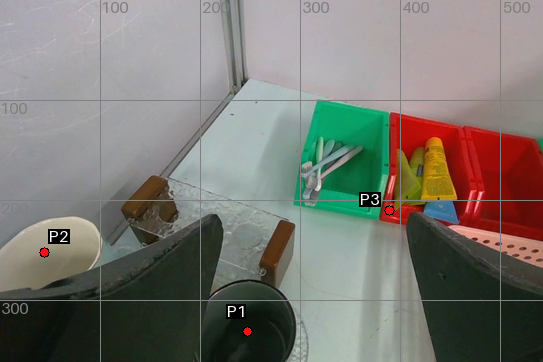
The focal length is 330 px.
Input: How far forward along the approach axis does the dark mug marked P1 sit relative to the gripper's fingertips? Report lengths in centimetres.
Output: 2 centimeters
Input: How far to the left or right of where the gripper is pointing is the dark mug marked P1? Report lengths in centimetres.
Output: Left 7 centimeters
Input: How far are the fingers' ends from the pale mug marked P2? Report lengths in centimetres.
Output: 31 centimeters
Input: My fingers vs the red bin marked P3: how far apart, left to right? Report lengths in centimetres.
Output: Right 10 centimeters
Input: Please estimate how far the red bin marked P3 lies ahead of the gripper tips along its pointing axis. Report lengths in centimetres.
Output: 17 centimeters
